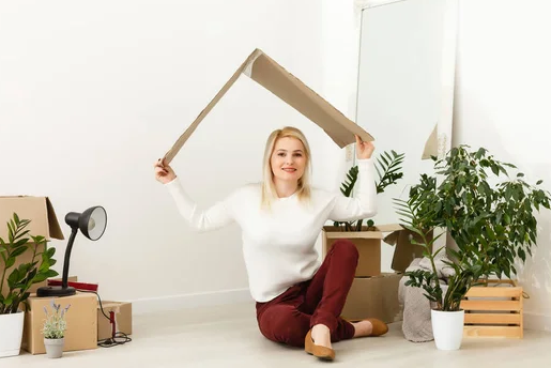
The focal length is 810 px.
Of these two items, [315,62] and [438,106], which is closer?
[438,106]

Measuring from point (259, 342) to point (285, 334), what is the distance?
216 mm

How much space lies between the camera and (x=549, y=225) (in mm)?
3447

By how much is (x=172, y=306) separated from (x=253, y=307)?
41cm

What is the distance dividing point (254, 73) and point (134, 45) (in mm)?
1007

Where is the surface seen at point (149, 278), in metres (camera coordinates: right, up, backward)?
(-0.64, -0.48, -4.10)

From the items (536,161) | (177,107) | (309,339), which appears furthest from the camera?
(177,107)

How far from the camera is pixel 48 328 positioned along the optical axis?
2986 mm

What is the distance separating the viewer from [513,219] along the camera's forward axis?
3.19m

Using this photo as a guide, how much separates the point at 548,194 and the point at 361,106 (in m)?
1.26

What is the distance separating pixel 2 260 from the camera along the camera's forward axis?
3153 mm

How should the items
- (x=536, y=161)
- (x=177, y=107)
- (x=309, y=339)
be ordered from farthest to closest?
1. (x=177, y=107)
2. (x=536, y=161)
3. (x=309, y=339)

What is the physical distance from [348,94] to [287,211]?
1.46m

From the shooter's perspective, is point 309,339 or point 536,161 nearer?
point 309,339

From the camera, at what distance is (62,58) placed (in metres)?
3.80

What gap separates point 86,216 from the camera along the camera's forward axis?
3.12 metres

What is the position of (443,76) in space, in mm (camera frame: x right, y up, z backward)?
(809, 518, -3881)

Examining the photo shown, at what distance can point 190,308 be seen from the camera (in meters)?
4.19

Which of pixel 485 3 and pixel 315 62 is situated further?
pixel 315 62

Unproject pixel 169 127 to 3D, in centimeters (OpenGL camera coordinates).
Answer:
(-54, 29, -415)

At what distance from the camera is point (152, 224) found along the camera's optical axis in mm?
4112

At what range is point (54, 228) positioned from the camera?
10.7 ft

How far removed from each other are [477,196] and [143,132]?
1707 millimetres
